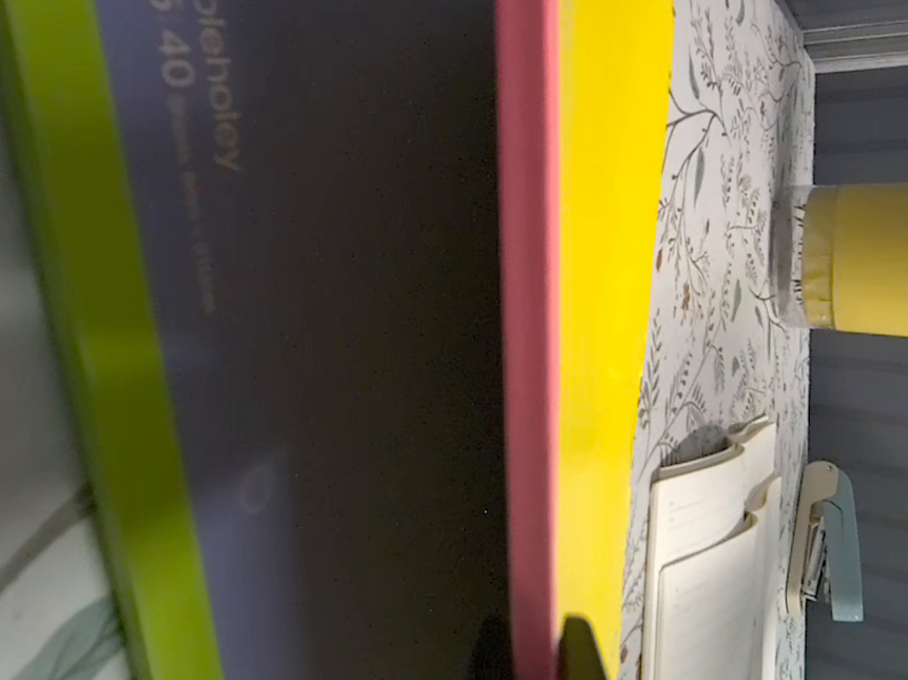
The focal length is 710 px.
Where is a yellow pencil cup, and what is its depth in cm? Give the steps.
Pixel: (890, 258)
Opposite edges: (892, 185), (892, 334)
Span in pixels = 334 - 185 = 149 px
Physical span ≈ 10.4 cm
Distance from the camera = focal length × physical span / span in pixels = 710 × 10.4 / 149 = 49.6 cm
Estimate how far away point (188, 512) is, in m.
0.100
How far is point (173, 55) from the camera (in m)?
0.096
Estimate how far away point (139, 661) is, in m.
0.097
